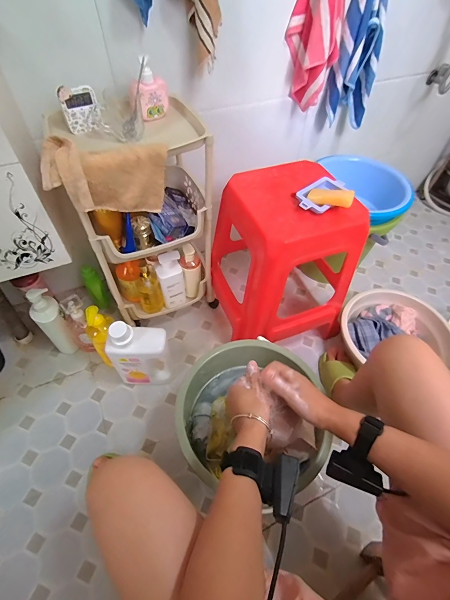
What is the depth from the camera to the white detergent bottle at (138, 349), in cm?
84.6
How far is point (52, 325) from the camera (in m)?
0.87
